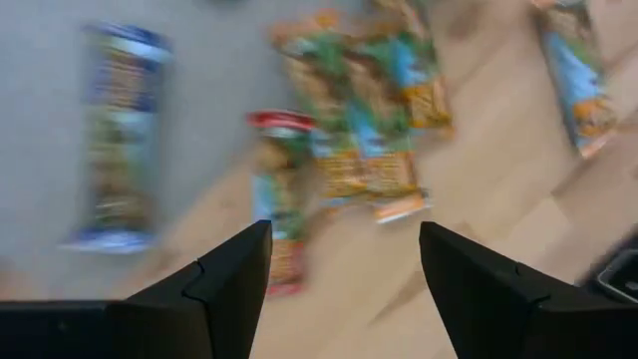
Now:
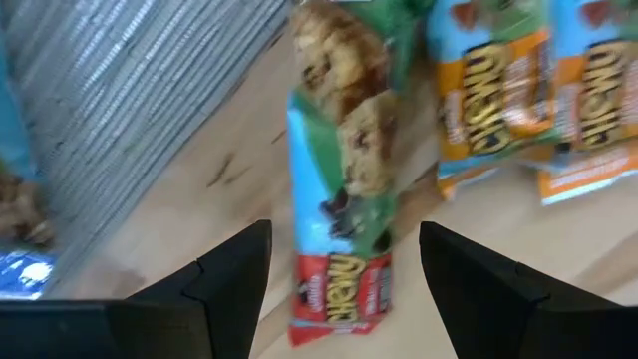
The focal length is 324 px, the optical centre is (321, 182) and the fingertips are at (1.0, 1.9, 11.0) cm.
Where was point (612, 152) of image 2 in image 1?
[405, 198]
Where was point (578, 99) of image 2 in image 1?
[375, 174]
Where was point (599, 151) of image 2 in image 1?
[398, 197]
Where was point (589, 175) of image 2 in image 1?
[397, 209]
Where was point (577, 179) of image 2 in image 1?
[392, 210]
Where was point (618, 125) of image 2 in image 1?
[397, 185]
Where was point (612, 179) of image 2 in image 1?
[408, 212]
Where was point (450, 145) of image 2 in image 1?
[323, 192]
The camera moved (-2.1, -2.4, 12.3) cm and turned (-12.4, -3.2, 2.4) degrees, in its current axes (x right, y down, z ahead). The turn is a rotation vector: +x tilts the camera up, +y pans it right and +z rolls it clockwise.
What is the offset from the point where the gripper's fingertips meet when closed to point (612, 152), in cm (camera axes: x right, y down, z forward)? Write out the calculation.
In image 1: (405, 198)
Lens distortion: small
Corrected for the turn = (405, 198) rotated by (12.4, 3.2, -2.4) degrees = (425, 123)
Disparity in x = 425 - 612 = -187 px
Pixels from centre = 425 - 321 = 104 px
Depth = (focal length * move right - pixels from centre * move ahead) / disparity = (324 * (-2.1) - 104 * 12.3) / (-187) = (-680.4 - 1279.2) / (-187) = -1959.6 / (-187) = 10.5 cm
Right of the camera ≈ 9.6 cm
Down from the camera ≈ -1.0 cm
Offset = (right, down, depth) - fingertips = (9.6, -1.0, 10.5) - (1.0, 1.9, 11.0) = (8.6, -2.9, -0.5) cm
Would closing now pinch that exact spot? no
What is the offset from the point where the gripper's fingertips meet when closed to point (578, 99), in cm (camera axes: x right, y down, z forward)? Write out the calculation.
In image 1: (375, 174)
Lens distortion: small
Corrected for the turn = (375, 174) rotated by (12.4, 3.2, -2.4) degrees = (394, 99)
Disparity in x = 394 - 578 = -184 px
Pixels from centre = 394 - 321 = 73 px
Depth = (focal length * move right - pixels from centre * move ahead) / disparity = (324 * (-2.1) - 73 * 12.3) / (-184) = (-680.4 - 897.9) / (-184) = -1578.3 / (-184) = 8.6 cm
Right of the camera = (x - centre x) * depth / focal length = (578 - 321) * 8.6 / 324 = 6.8 cm
Down from the camera = (y - centre y) * depth / focal length = (99 - 182) * 8.6 / 324 = -2.2 cm
Offset = (right, down, depth) - fingertips = (6.8, -2.2, 8.6) - (1.0, 1.9, 11.0) = (5.8, -4.1, -2.4) cm
Would closing now pinch that exact spot? no
